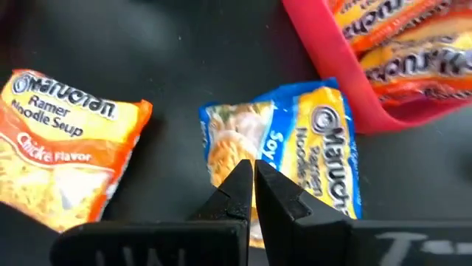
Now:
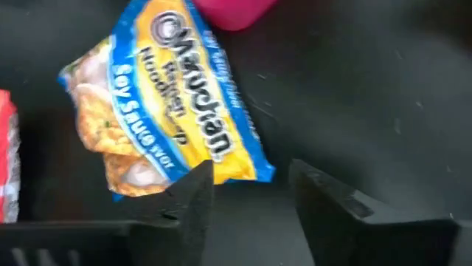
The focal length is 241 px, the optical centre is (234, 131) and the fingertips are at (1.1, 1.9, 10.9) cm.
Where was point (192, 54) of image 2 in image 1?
[338, 148]
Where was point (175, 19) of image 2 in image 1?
[333, 115]
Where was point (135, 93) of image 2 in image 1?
[277, 158]
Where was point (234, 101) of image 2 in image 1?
[358, 199]
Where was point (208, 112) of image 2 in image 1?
[340, 202]
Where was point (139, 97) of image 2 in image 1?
[279, 162]
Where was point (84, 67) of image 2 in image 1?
[240, 119]
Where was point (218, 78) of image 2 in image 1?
[353, 176]
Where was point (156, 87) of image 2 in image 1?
[297, 161]
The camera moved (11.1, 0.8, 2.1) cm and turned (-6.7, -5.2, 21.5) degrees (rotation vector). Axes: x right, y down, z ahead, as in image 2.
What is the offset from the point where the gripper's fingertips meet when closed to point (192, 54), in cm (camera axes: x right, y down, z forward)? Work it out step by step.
Match in image 1: (338, 148)
Lens distortion: small
Corrected for the turn = (338, 148) rotated by (6.7, 5.2, -21.5) degrees = (359, 75)
Shift in x = 359 - 192 = 167 px
Pixels from centre = 359 - 234 = 125 px
Depth = (focal length · move right - pixels from centre · move ahead) / shift = (241 · 11.1 - 125 · 2.1) / 167 = (2675.1 - 262.5) / 167 = 2412.6 / 167 = 14.4 cm
Right of the camera = (x - centre x) · depth / focal length = (192 - 234) · 14.4 / 241 = -2.5 cm
Down from the camera = (y - centre y) · depth / focal length = (54 - 131) · 14.4 / 241 = -4.6 cm
From the fingertips = (right, down, depth) - fingertips = (-2.5, -4.6, 14.4) - (1.1, 1.9, 10.9) = (-3.6, -6.5, 3.5) cm
Between the fingers? no
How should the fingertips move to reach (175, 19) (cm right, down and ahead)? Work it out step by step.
Match in image 1: (333, 115)
Lens distortion: small
Corrected for the turn = (333, 115) rotated by (6.7, 5.2, -21.5) degrees = (343, 44)
Shift in x = 343 - 175 = 168 px
Pixels from centre = 343 - 234 = 109 px
Depth = (focal length · move right - pixels from centre · move ahead) / shift = (241 · 11.1 - 109 · 2.1) / 168 = (2675.1 - 228.9) / 168 = 2446.2 / 168 = 14.6 cm
Right of the camera = (x - centre x) · depth / focal length = (175 - 234) · 14.6 / 241 = -3.6 cm
Down from the camera = (y - centre y) · depth / focal length = (19 - 131) · 14.6 / 241 = -6.8 cm
From the fingertips = (right, down, depth) - fingertips = (-3.6, -6.8, 14.6) - (1.1, 1.9, 10.9) = (-4.7, -8.7, 3.7) cm
Between the fingers? no
